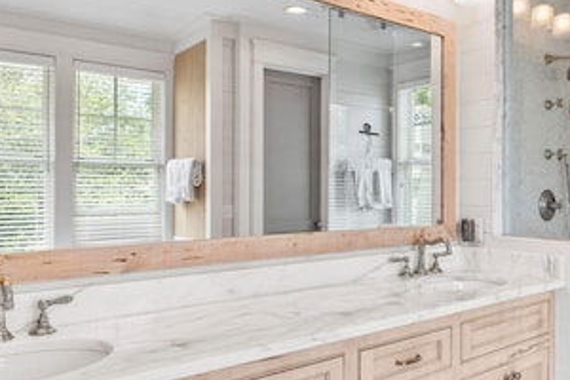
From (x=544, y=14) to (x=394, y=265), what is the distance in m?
1.52

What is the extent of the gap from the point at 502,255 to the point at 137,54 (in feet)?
5.85

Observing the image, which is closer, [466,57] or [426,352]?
[426,352]

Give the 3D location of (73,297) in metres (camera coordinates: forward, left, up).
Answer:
(1.70, 0.60, -0.32)

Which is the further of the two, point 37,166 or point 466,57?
point 466,57

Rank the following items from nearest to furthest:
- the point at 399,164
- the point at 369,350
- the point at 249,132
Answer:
the point at 369,350 < the point at 249,132 < the point at 399,164

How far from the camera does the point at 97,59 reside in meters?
1.81

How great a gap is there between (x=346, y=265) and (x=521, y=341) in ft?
2.54

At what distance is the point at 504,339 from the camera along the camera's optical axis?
6.64 feet

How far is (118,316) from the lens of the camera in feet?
5.82

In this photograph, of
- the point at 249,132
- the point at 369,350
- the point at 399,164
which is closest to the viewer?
the point at 369,350

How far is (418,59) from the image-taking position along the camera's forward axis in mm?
2558

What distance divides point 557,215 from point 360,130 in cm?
113

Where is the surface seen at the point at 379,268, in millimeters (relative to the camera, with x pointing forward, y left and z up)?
(2392, -427, -351)

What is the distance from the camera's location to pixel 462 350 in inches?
74.2

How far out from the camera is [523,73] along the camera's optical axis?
2.64 meters

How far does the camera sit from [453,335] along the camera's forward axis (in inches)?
73.1

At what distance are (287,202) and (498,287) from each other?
89cm

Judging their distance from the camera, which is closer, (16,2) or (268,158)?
(16,2)

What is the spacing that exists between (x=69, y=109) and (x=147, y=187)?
33cm

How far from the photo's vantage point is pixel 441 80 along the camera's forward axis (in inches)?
103

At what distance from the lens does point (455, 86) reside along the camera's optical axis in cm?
264

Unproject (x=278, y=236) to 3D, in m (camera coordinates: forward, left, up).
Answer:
(2.15, 0.01, -0.18)
